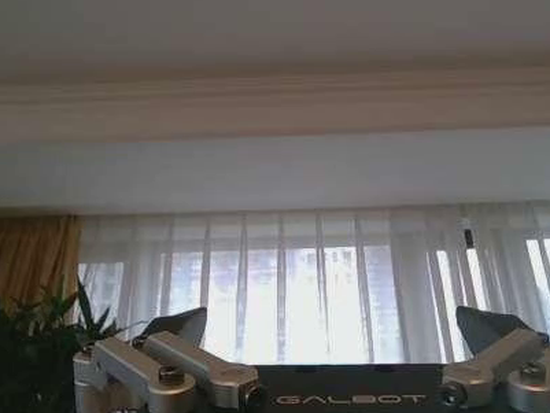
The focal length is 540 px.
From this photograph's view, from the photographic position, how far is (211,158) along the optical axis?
2.11 m

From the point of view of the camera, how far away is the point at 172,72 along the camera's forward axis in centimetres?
198.1

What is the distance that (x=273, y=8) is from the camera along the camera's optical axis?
1696 mm

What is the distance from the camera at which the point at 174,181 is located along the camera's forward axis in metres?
2.31

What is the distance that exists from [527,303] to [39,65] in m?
2.34

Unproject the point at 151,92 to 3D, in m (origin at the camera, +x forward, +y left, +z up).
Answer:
(2.005, 0.452, 0.421)

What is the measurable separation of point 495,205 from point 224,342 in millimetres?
1546

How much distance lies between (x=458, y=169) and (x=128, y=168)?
1351mm

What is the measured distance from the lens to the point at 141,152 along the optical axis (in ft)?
6.76

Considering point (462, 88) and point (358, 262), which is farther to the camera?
point (358, 262)

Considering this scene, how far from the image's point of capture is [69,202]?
2.49m

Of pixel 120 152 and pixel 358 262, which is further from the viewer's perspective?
pixel 358 262

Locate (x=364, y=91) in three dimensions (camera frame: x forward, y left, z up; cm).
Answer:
(196.3, -32.9, 42.5)

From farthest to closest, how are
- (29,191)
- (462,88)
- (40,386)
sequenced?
(29,191)
(462,88)
(40,386)

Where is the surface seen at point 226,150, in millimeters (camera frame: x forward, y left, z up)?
(2044, 178, 214)

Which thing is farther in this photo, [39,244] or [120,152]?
[39,244]

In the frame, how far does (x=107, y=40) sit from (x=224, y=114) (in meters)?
0.46

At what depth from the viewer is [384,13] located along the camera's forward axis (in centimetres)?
171.5

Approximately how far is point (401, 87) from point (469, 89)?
0.832ft

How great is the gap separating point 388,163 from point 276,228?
784 millimetres

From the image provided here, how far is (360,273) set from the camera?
261.3 cm

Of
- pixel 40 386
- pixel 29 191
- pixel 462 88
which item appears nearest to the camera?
pixel 40 386

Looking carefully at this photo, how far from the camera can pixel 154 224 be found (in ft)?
9.14
